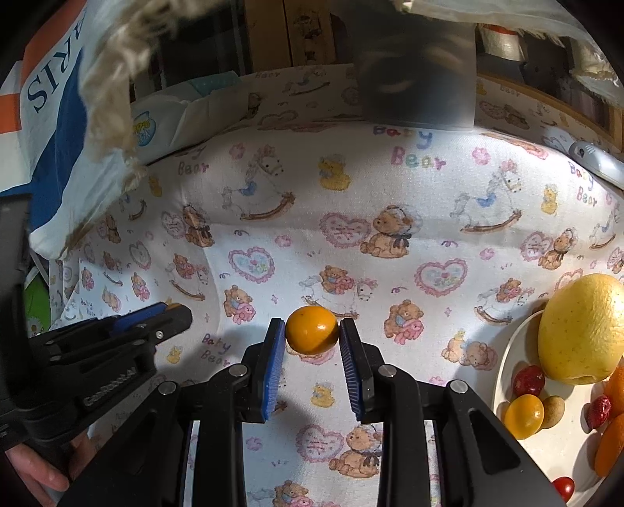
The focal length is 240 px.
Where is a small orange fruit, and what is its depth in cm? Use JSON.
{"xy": [312, 329], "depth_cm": 11.4}
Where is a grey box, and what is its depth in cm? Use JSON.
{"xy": [417, 82], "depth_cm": 9.0}
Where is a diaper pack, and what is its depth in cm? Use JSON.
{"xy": [183, 112], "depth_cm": 11.2}
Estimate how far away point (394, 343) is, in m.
0.16
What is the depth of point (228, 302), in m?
0.19
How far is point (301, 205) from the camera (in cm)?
13.0
